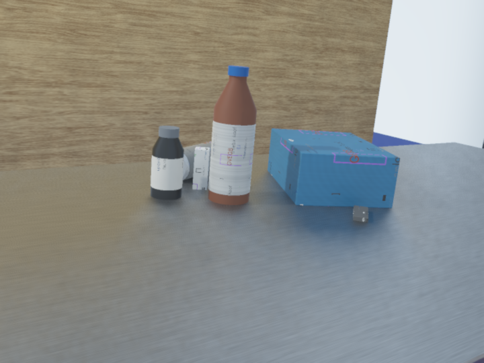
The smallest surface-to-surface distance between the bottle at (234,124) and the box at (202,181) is 1.8cm.
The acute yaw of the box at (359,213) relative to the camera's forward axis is 11 deg.
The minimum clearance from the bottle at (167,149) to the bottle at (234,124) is 4.0cm.
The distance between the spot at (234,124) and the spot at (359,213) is 22.2cm.
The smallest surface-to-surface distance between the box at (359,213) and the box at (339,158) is 1.3cm.
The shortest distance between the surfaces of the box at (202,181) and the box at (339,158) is 12.8cm.
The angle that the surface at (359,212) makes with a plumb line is 90 deg.
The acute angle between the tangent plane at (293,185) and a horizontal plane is 90 deg.
